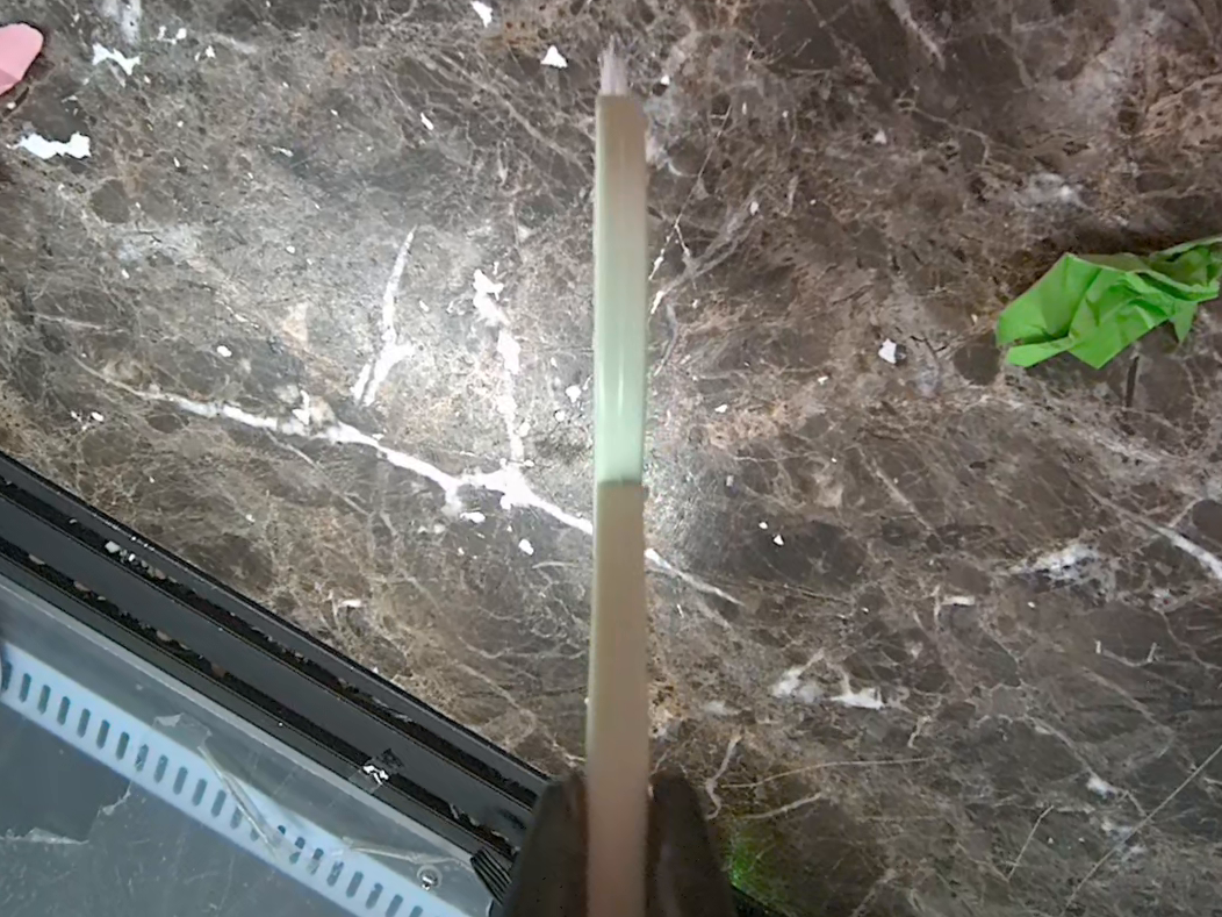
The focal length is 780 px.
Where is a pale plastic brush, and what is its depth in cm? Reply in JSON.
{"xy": [627, 894], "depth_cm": 7.9}
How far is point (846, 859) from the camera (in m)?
0.336
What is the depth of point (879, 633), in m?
0.305
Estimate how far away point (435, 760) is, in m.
0.359
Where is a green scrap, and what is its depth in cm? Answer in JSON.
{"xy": [1099, 299], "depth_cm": 24.6}
